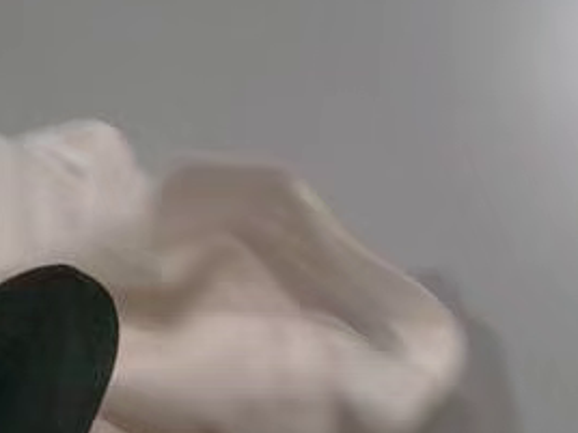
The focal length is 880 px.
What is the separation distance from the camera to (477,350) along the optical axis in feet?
0.593

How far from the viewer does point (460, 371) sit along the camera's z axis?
17.9 cm

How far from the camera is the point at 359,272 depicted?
18.9cm

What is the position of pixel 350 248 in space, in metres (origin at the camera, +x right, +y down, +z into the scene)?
(0.013, 0.007, 0.191)

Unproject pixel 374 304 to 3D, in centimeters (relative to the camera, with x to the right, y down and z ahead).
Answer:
(1.8, 1.9, 18.8)

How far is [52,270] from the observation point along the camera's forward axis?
10.0 cm

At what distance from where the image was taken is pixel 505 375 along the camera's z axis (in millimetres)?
175

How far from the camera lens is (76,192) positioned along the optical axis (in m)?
0.243

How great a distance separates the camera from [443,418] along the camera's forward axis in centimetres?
17.5

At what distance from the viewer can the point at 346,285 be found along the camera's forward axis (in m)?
0.192

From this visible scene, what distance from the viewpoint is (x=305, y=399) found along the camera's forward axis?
0.175 meters
